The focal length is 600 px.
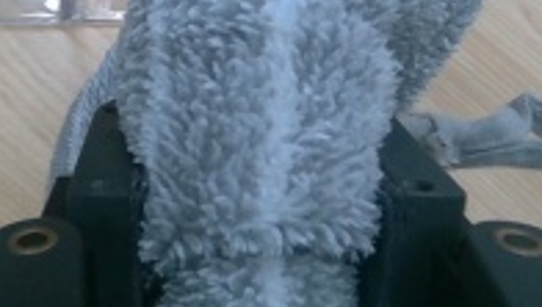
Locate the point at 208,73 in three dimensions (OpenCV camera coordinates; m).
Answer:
(-0.009, -0.011, 0.081)

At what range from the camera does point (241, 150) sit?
0.260 ft

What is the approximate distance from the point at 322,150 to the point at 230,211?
0.048ft

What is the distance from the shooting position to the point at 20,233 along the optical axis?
0.227 ft

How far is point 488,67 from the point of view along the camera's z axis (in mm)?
252

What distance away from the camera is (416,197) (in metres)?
0.079

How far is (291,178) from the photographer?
0.079 m

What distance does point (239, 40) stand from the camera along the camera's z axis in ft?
0.269

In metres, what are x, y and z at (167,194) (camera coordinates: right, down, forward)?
(-0.014, 0.005, 0.078)

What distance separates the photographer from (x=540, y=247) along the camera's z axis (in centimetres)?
7.6

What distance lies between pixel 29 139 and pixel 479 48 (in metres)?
0.182

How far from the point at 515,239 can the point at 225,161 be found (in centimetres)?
3.6

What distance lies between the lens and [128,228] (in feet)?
0.244

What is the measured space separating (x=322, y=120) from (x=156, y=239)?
27 millimetres

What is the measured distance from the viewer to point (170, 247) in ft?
0.254

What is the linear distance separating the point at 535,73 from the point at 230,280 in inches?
8.45

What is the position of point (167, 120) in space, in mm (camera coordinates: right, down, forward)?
(-14, -5, 81)

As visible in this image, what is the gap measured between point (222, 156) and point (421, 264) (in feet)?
0.094
